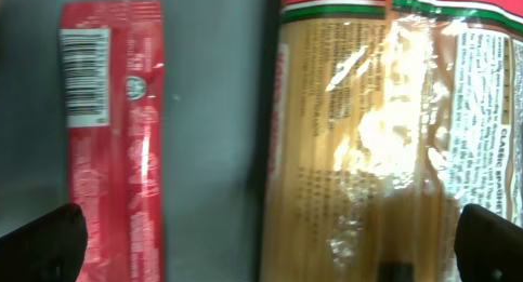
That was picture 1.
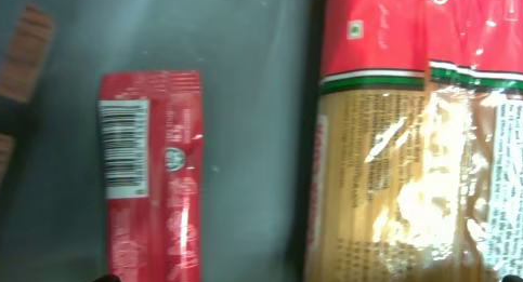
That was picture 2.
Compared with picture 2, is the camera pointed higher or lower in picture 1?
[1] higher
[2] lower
2
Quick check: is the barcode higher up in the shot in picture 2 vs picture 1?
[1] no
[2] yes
1
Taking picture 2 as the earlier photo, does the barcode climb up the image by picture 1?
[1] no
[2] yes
2
